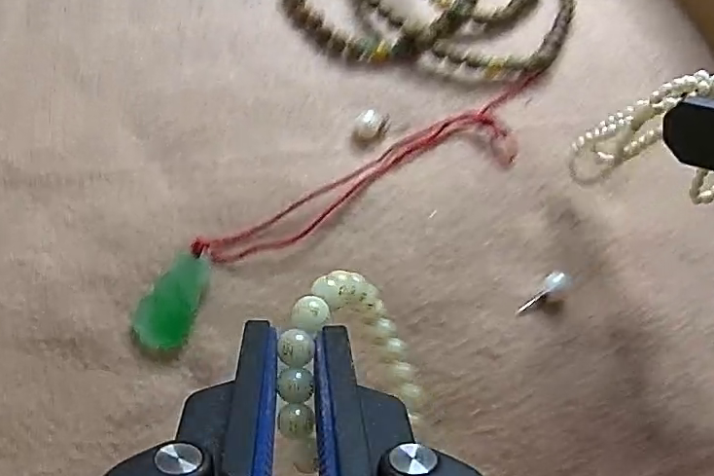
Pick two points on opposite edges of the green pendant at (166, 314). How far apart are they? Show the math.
True size ≈ 3.2 cm
Opposite edges: (147, 353), (196, 256)
Apparent size = √((196 − 147)² + (353 − 256)²) = 109 px
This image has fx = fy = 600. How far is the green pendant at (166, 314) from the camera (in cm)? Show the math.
Depth = focal length × true size ÷ apparent size = 600 × 3.2 ÷ 109 = 17.6 cm
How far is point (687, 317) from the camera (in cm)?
17.3
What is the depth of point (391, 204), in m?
0.185
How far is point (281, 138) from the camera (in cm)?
19.4
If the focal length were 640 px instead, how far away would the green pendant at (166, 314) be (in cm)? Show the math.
Depth = focal length × true size ÷ apparent size = 640 × 3.2 ÷ 109 = 18.8 cm
